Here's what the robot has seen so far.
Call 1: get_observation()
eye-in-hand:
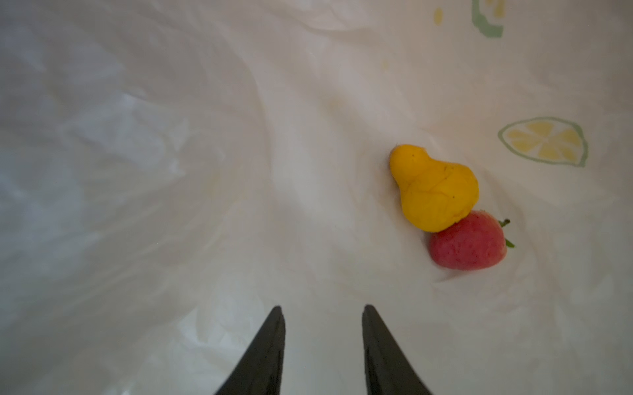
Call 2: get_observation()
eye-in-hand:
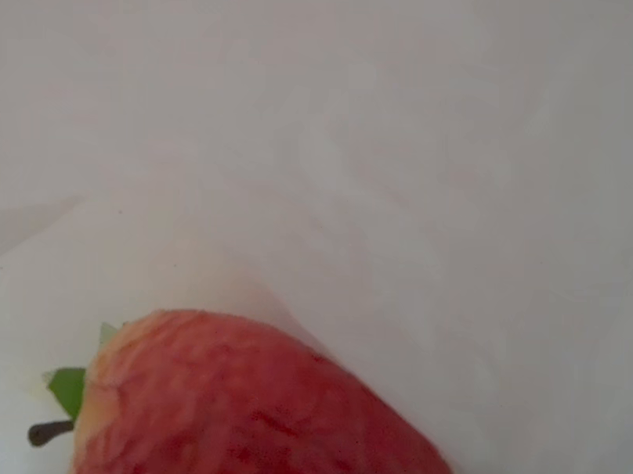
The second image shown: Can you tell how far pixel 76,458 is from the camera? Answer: 8.0 centimetres
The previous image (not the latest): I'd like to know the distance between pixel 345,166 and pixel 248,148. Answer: 9.2 centimetres
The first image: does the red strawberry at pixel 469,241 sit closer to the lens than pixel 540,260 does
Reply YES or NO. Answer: YES
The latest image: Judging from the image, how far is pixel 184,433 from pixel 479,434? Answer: 5.7 centimetres
